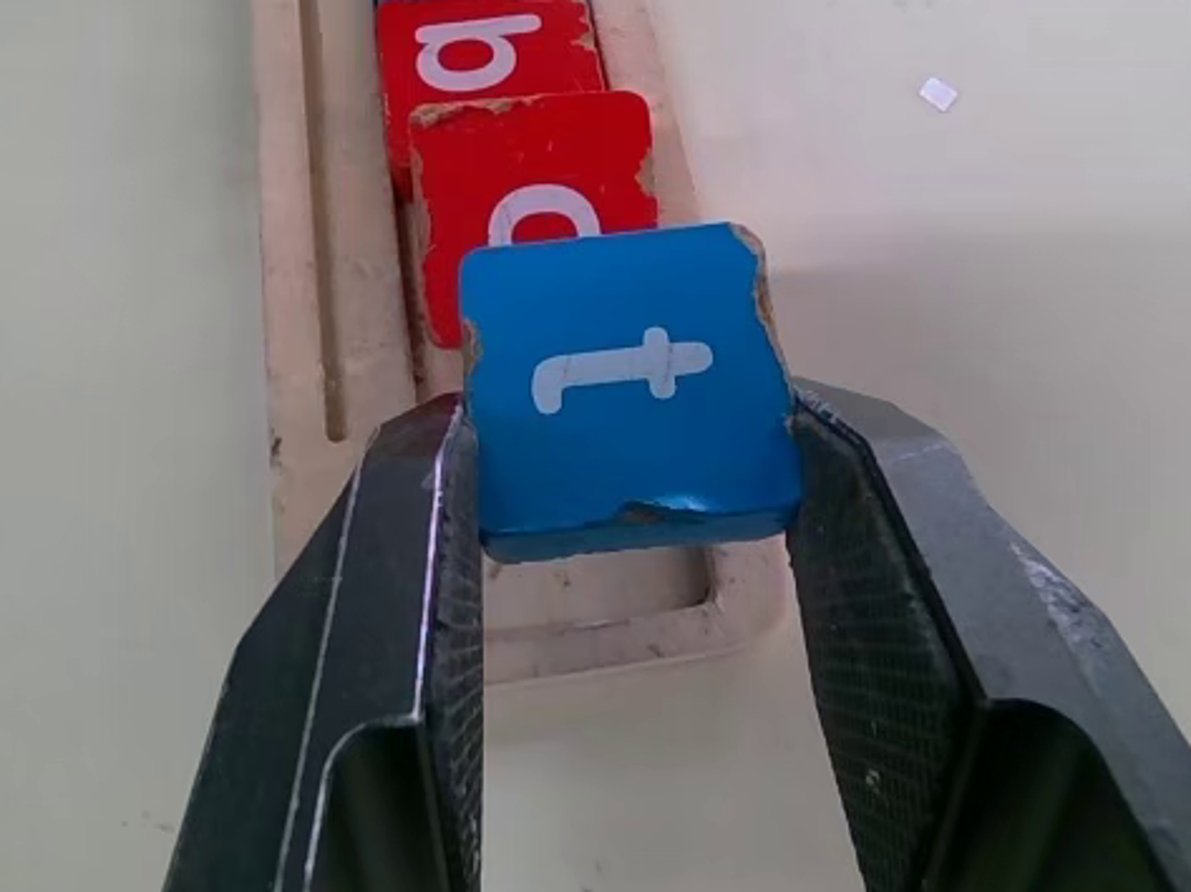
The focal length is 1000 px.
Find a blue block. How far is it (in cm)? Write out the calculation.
Pixel: (630, 399)
Edges: (468, 408), (786, 376)
Size in the image = √((786 − 468)² + (408 − 376)²) = 320 px
True size ≈ 3.0 cm
Depth = focal length × true size / size in the image = 1000 × 3.0 / 320 = 9.4 cm
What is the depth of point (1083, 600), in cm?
6.4
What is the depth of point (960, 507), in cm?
7.1
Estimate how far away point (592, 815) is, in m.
0.109
